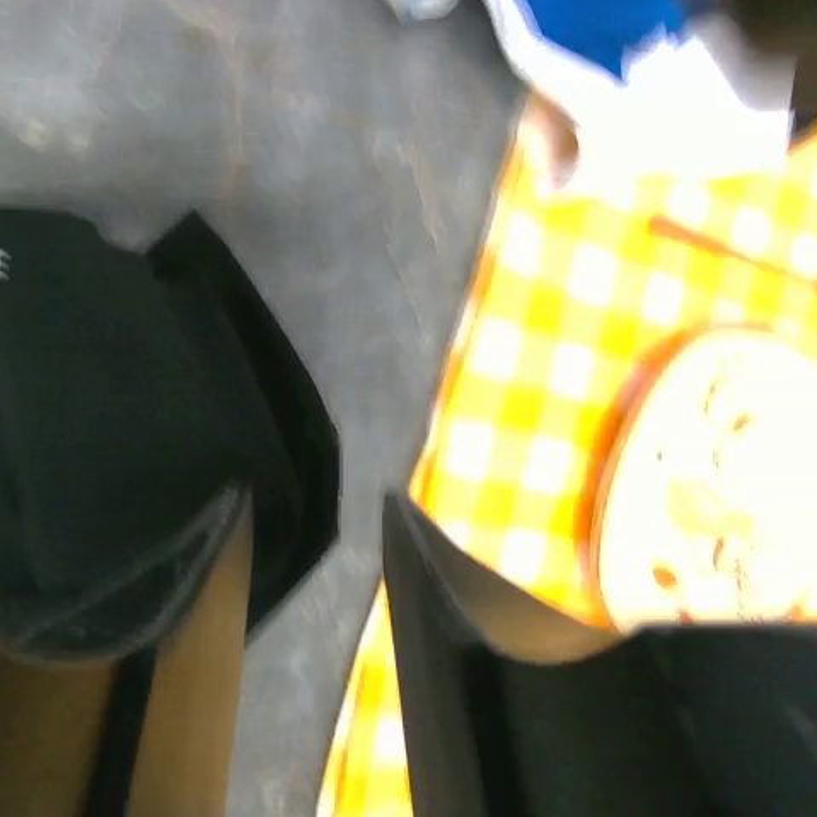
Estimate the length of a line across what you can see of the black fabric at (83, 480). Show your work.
Physical span ≈ 16.9 cm
Edge pixels: (4, 611), (224, 248)
Span in the image = √((224 − 4)² + (611 − 248)²) = 424 px
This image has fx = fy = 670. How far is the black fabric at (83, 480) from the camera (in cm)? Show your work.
Distance = focal length × physical span / span in the image = 670 × 16.9 / 424 = 26.7 cm
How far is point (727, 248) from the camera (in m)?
0.37
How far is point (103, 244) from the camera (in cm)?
25.5
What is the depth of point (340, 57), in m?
0.28
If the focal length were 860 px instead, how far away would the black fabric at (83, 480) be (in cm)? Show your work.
Distance = focal length × physical span / span in the image = 860 × 16.9 / 424 = 34.3 cm
